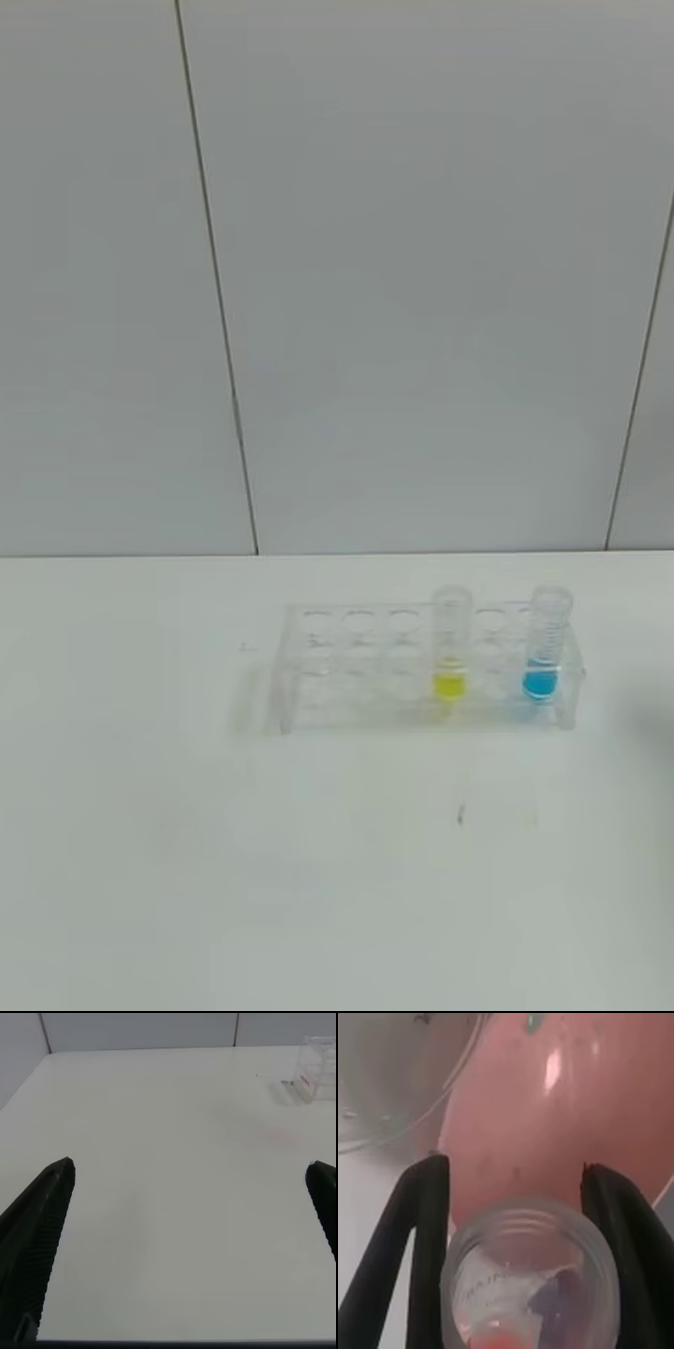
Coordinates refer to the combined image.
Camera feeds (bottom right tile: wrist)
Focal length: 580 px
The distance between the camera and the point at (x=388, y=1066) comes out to 10.0in.
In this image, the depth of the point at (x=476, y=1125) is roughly 11.3in.
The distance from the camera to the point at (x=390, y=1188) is 11.2in.
